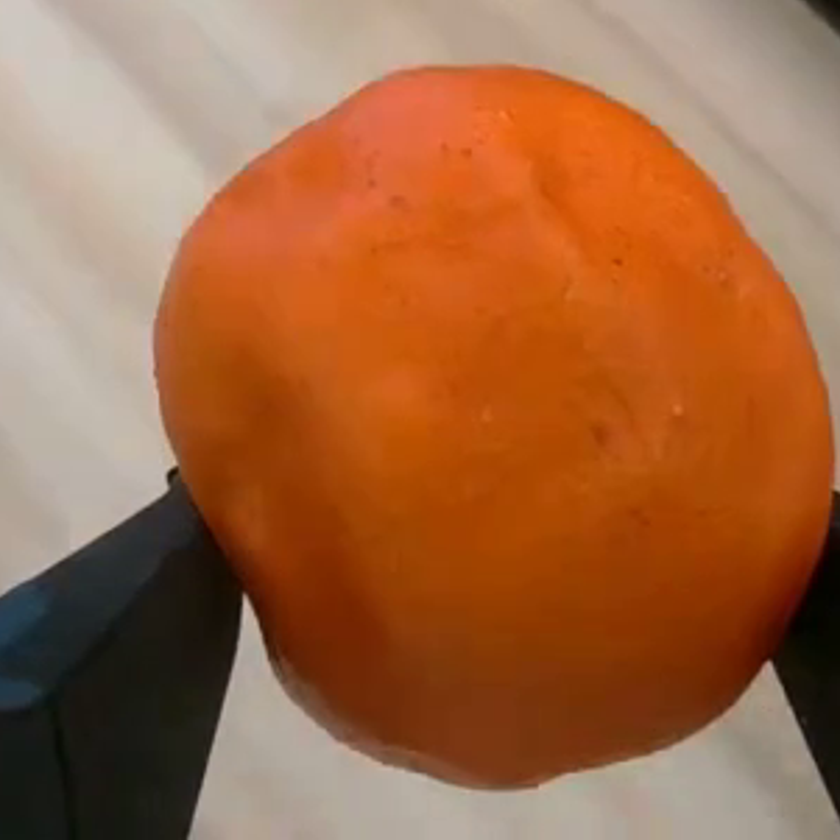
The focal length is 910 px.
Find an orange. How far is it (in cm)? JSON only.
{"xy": [498, 408], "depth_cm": 7.3}
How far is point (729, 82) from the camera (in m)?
0.22
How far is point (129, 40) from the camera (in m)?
0.24
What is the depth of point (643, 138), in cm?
8.4
